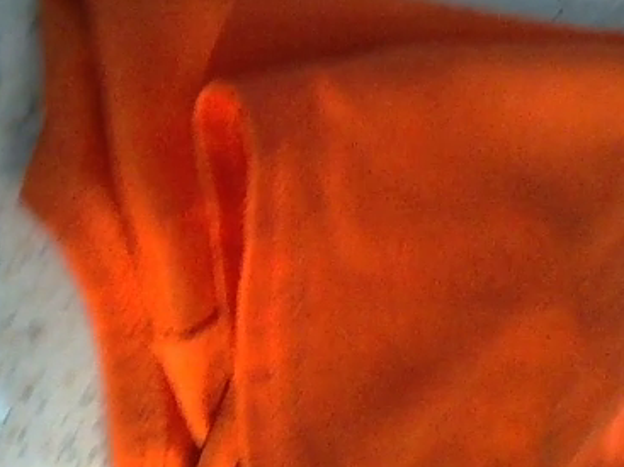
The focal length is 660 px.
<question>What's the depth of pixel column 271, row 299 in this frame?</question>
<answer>15.6 centimeters</answer>
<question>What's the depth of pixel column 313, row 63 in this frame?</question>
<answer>15.0 centimeters</answer>
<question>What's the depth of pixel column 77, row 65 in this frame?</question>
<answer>13.5 centimeters</answer>
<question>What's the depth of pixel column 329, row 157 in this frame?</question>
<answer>15.5 centimeters</answer>
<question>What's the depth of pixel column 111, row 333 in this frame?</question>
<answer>15.4 centimeters</answer>
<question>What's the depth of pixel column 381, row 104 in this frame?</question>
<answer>16.2 centimeters</answer>
